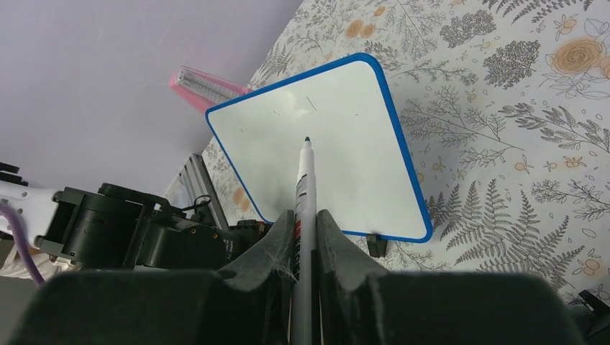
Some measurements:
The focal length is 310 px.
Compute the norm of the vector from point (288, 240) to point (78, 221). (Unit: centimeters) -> A string stretched from point (288, 240) to point (78, 221) would measure 27.5 centimeters.
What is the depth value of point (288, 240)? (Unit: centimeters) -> Point (288, 240) appears at a camera distance of 10.6 centimeters.
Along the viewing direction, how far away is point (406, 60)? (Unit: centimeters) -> Point (406, 60) lies at roughly 47.0 centimeters from the camera.
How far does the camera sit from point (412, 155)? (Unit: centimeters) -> The camera is separated from point (412, 155) by 41.2 centimeters.
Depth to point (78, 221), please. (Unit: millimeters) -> Point (78, 221) is at a depth of 286 millimeters.
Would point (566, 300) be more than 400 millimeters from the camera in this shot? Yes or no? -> No
